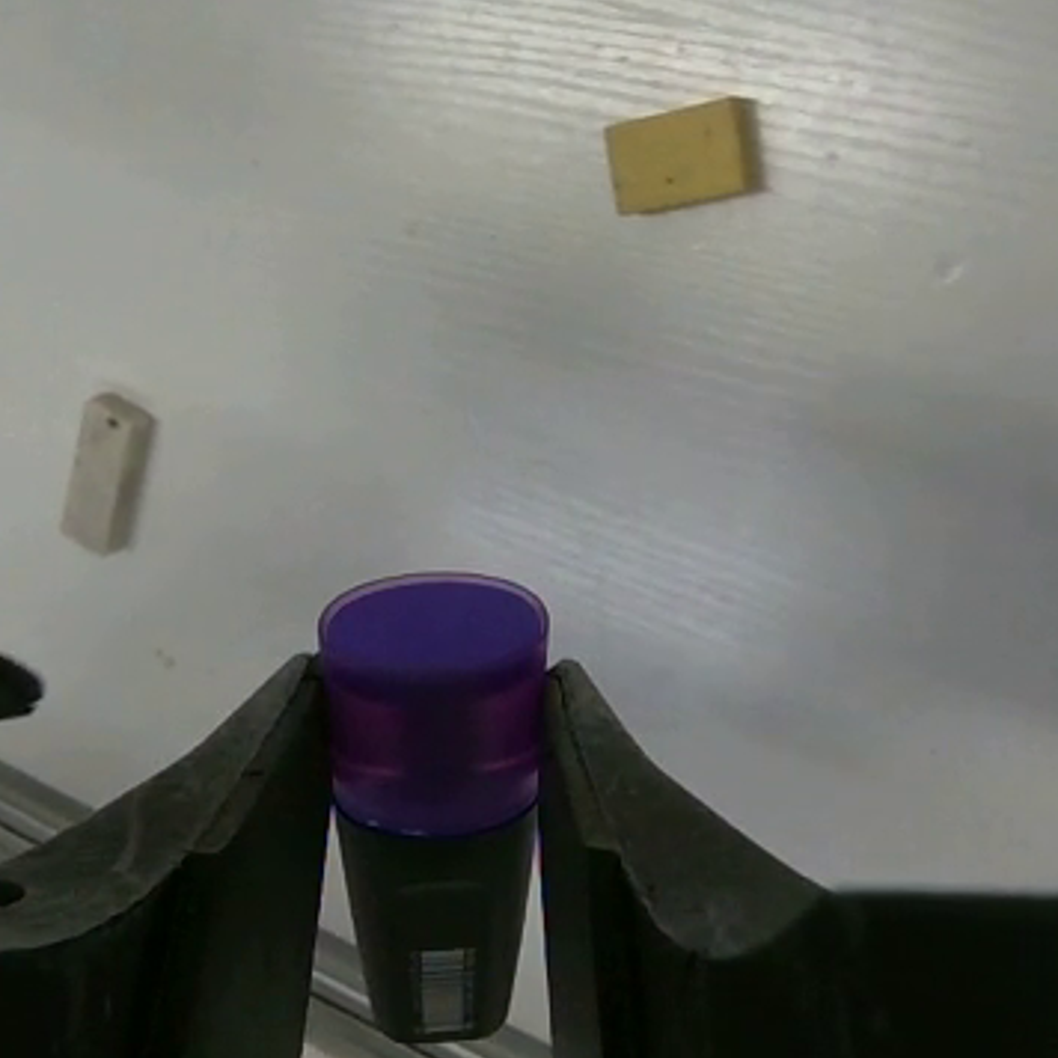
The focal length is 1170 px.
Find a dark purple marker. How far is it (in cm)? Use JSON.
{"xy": [432, 655], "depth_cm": 12.6}
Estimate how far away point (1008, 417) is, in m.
0.272
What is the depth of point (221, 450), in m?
0.380
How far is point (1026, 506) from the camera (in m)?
0.277
